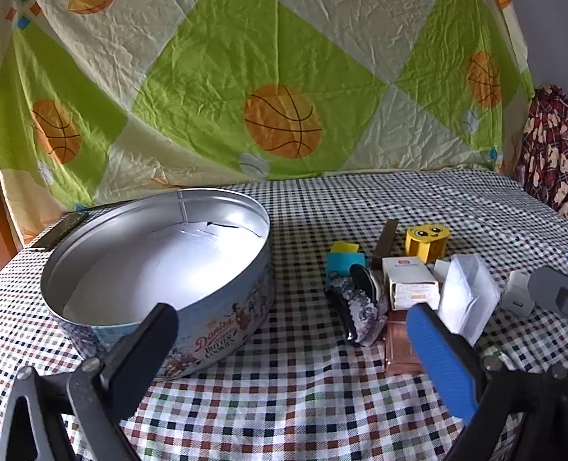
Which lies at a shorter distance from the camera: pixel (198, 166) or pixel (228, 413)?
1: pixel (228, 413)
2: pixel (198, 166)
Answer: 1
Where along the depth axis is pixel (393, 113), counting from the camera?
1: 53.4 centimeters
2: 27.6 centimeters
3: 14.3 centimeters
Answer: 1
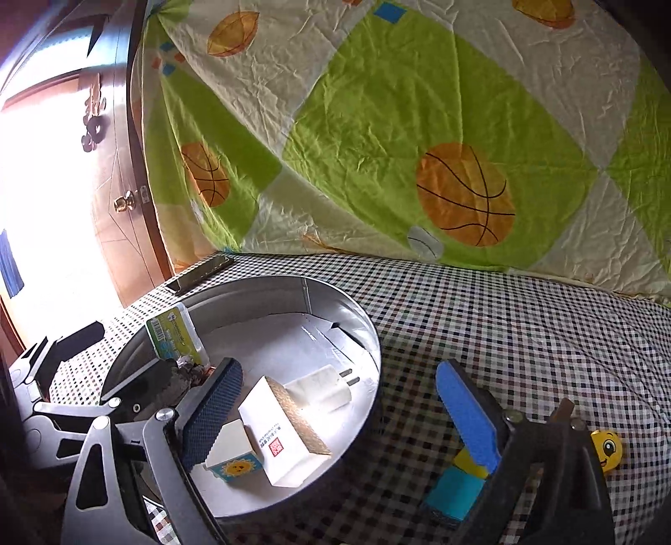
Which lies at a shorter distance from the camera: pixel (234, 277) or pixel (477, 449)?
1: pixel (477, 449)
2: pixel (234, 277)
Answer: 1
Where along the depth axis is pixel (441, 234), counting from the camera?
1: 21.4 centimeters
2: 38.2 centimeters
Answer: 2
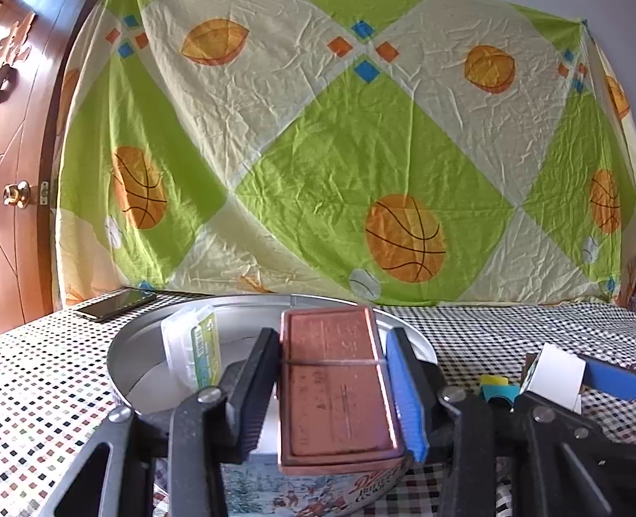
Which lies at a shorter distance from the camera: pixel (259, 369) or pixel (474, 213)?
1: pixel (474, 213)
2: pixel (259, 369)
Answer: 2
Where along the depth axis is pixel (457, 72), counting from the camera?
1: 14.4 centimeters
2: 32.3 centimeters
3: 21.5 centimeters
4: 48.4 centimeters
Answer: 4
